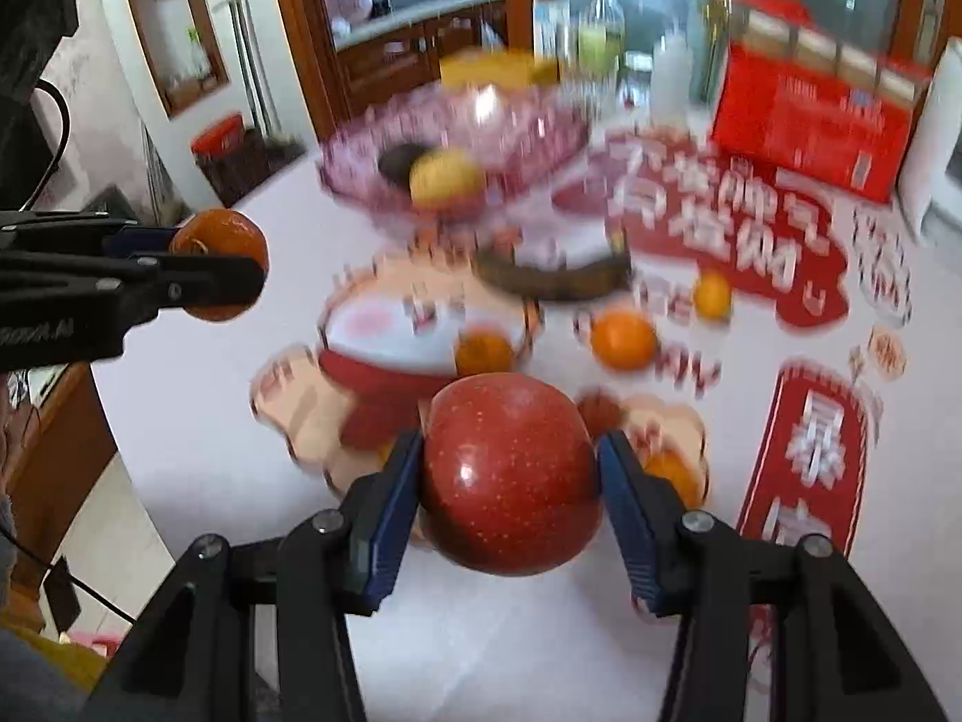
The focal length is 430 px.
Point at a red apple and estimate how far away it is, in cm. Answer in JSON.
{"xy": [508, 468], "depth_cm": 9.3}
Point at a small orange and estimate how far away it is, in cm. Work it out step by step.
Position in the image: (624, 340)
Opposite edges: (590, 339), (657, 339)
Size in the image = 657 - 590 = 67 px
Actual size ≈ 4.5 cm
Depth = focal length × actual size / size in the image = 430 × 4.5 / 67 = 28.9 cm
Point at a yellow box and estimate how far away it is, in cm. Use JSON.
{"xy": [511, 69], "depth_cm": 58.0}
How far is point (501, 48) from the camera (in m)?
1.727
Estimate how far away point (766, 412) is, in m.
0.261
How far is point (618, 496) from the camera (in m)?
0.092
